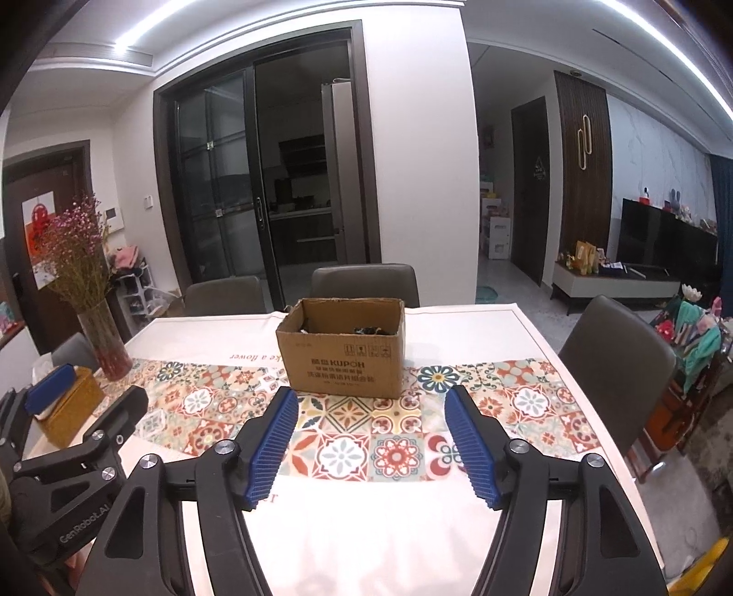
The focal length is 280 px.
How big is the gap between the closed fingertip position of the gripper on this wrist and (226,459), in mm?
74

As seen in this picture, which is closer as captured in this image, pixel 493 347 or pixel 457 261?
pixel 493 347

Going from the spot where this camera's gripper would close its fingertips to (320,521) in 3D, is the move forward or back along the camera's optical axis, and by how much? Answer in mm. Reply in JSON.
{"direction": "forward", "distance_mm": 193}

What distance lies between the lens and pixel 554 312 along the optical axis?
2195 millimetres

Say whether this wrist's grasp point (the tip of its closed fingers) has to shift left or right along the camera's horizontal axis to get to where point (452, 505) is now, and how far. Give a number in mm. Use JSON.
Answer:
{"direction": "right", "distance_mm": 117}

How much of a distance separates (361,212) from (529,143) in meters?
2.456

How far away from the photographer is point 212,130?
54.95 inches

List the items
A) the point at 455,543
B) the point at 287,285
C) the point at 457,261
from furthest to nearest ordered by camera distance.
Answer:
the point at 287,285
the point at 457,261
the point at 455,543

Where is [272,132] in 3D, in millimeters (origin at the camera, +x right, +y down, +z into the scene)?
(-1333, -2480, 3067)

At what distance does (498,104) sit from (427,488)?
13.764 feet

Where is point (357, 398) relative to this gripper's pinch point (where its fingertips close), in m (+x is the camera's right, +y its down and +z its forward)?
(-0.028, 0.130, 0.424)

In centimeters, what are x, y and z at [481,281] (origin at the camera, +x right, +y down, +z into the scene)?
(122.6, -38.2, 294.8)

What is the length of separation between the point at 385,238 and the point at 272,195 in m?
2.835

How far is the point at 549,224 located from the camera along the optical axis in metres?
2.361

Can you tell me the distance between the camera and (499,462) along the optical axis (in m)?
0.075

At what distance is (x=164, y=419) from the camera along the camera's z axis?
0.490 metres

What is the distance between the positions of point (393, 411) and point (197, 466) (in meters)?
0.477

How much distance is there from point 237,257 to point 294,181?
228.0 cm

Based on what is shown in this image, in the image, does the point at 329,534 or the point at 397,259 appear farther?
the point at 397,259

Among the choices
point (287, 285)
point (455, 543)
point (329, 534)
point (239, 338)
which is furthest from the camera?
point (287, 285)

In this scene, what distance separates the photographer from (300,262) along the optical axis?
372.9 centimetres

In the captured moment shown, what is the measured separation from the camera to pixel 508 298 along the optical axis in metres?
2.524

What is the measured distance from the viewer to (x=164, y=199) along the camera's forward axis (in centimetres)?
153.3

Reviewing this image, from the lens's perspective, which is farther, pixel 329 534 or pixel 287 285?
pixel 287 285

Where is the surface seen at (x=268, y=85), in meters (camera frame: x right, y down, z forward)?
(-1.149, -2.590, 2.225)

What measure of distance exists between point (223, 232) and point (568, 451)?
6.987 feet

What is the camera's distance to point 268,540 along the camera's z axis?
0.286 metres
